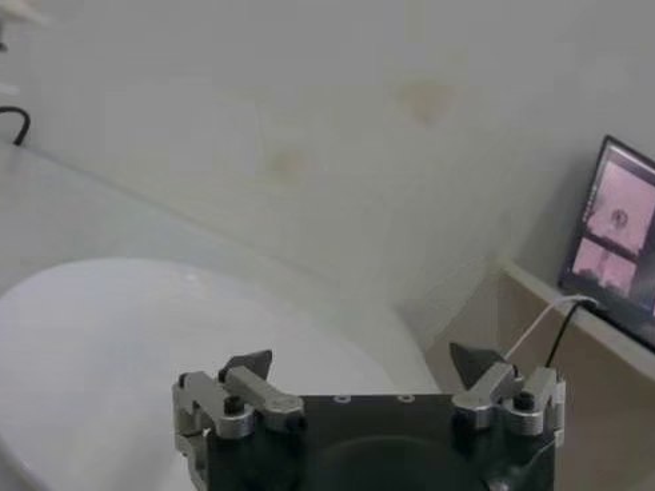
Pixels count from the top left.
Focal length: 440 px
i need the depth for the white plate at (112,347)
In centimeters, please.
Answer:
32.1 cm
